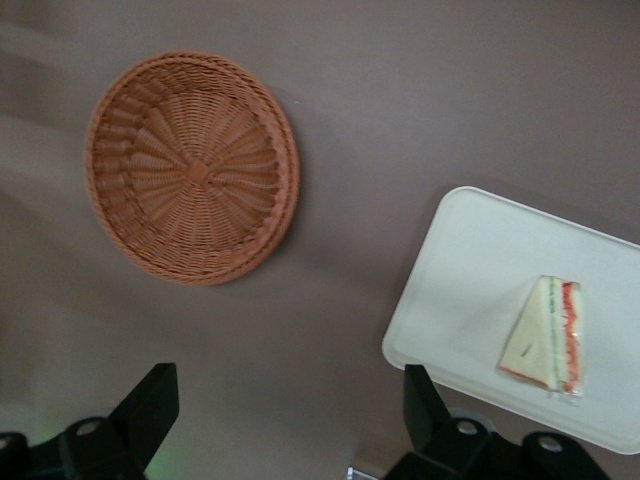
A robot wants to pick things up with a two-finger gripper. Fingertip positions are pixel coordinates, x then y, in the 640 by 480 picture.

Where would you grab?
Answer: [[521, 379], [592, 350]]

